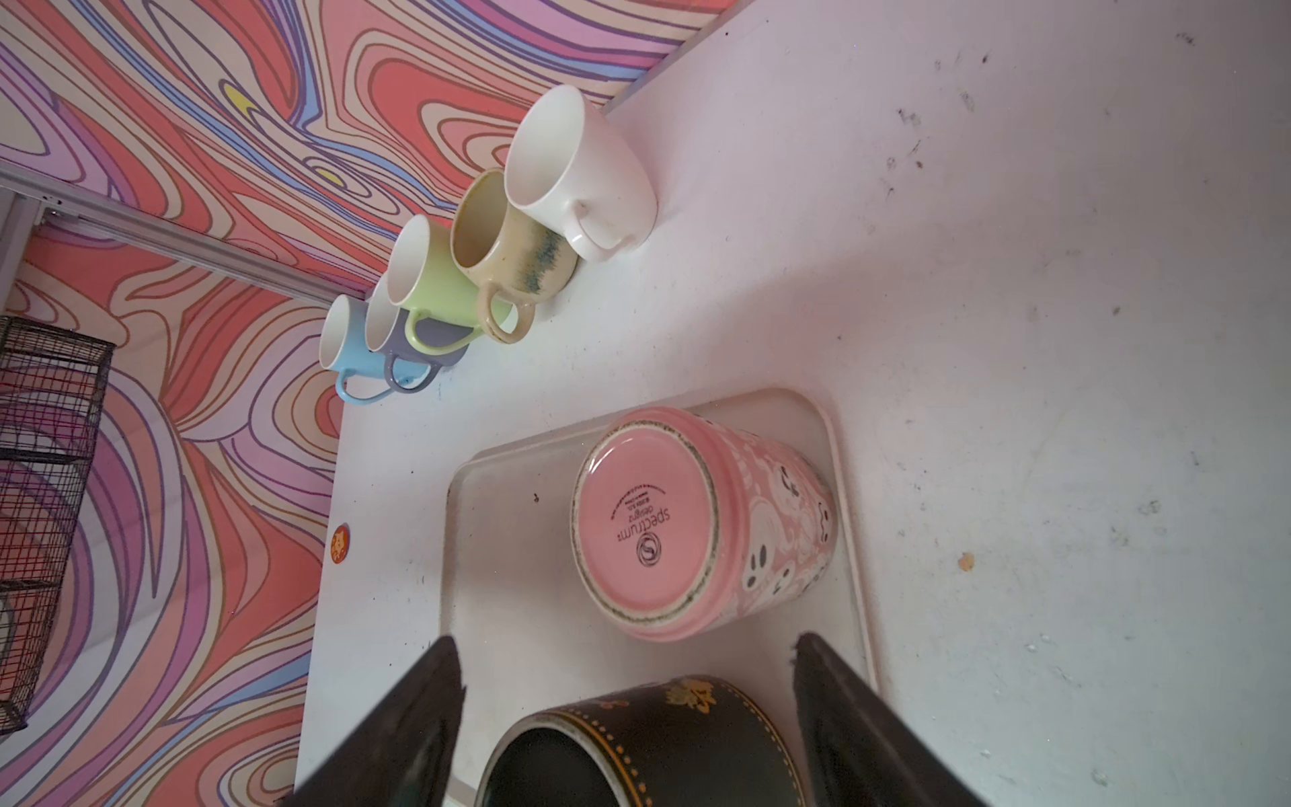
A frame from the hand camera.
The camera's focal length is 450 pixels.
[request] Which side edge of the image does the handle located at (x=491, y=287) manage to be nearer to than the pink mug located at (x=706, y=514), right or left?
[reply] Left
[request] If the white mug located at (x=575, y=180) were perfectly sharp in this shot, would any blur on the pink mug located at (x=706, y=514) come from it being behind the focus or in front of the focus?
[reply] In front of the focus
